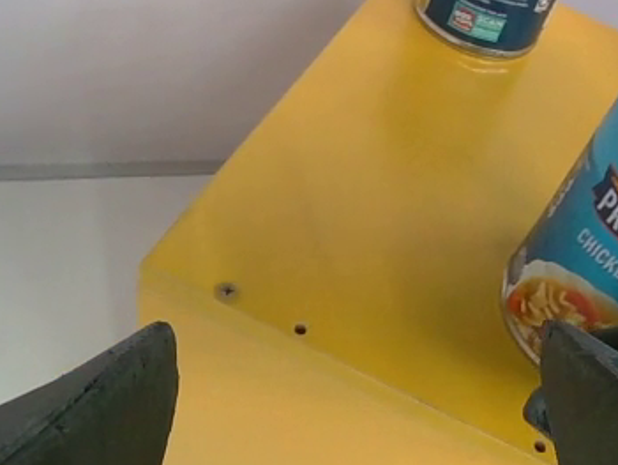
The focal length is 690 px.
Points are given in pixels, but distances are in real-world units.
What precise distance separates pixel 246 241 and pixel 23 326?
415 mm

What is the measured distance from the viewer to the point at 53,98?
2.307 ft

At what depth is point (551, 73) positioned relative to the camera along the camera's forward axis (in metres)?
0.42

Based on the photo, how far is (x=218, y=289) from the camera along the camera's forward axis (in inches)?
10.73

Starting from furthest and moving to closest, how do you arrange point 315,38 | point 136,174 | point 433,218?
point 136,174 → point 315,38 → point 433,218

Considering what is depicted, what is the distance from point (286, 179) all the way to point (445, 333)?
10.1 cm

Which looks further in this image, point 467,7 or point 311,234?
point 467,7

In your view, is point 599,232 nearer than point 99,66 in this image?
Yes

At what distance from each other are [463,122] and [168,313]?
0.19 m

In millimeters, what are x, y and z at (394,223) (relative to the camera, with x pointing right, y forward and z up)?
(39, 312, 4)

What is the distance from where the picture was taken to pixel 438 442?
0.883 ft

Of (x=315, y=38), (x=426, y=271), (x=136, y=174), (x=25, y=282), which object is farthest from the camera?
(x=136, y=174)

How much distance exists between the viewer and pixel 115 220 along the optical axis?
2.371ft

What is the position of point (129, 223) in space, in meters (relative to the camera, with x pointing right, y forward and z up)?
(-0.182, 0.723, 0.008)

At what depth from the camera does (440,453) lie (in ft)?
0.90

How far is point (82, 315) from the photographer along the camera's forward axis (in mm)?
644

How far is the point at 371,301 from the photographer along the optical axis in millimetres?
281

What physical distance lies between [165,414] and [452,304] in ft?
0.56

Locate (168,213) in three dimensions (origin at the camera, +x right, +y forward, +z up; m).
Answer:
(-0.147, 0.741, 0.020)

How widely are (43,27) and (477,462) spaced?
1.829 feet

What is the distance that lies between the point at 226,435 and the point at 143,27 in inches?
17.58

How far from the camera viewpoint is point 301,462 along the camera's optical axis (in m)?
0.33

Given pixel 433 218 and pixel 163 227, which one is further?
pixel 163 227
